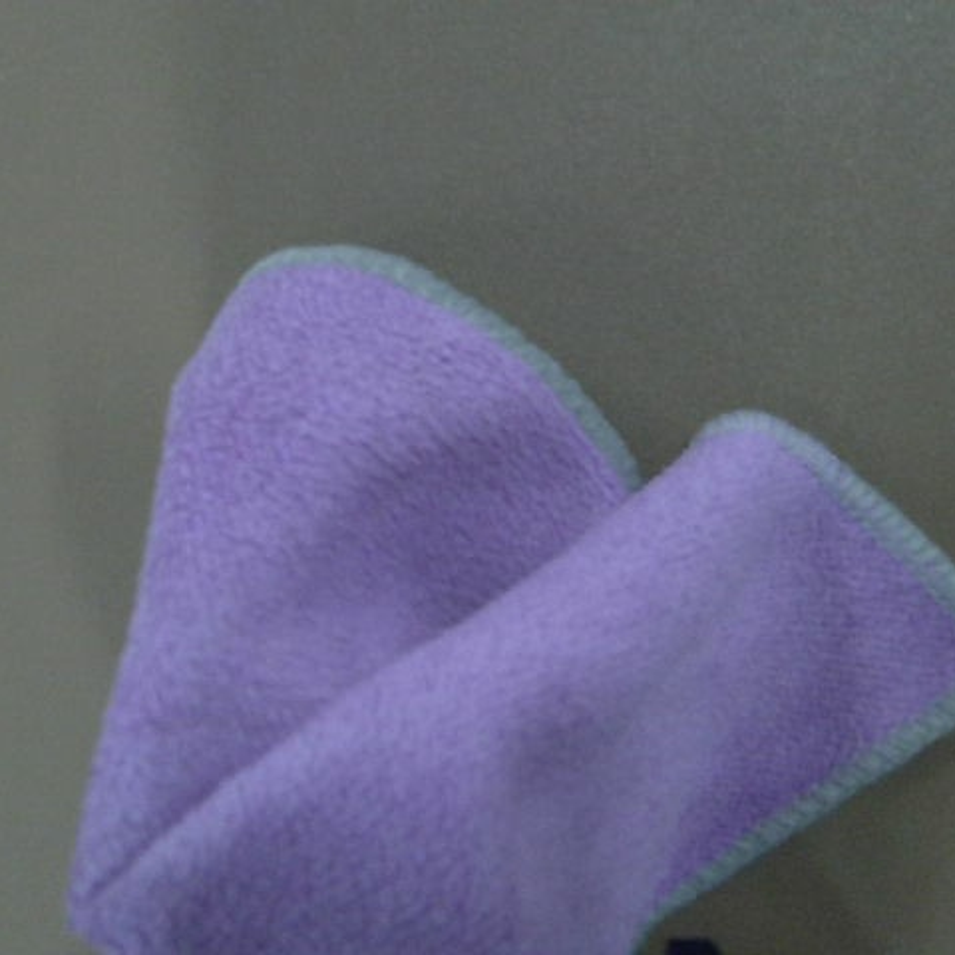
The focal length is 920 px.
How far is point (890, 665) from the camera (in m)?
0.156
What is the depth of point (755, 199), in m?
0.156
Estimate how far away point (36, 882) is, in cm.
20.3
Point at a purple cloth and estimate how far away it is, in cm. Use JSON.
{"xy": [462, 697], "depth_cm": 13.5}
